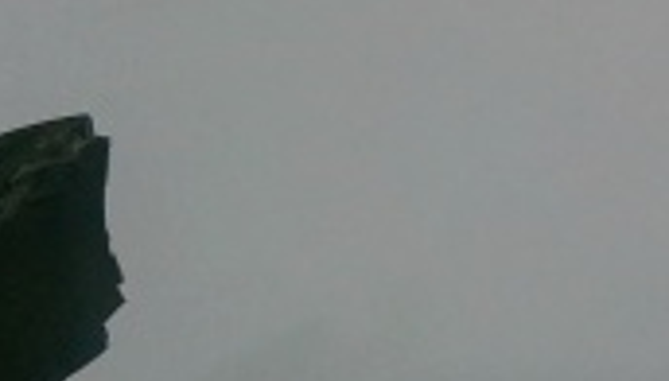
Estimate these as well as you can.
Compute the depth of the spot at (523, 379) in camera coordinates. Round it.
Approximately 17 cm
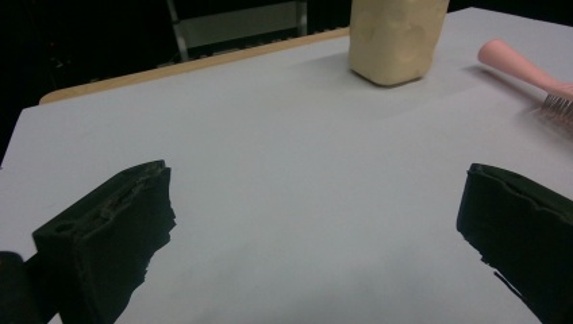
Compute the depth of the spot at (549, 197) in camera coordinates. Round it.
Approximately 7 cm
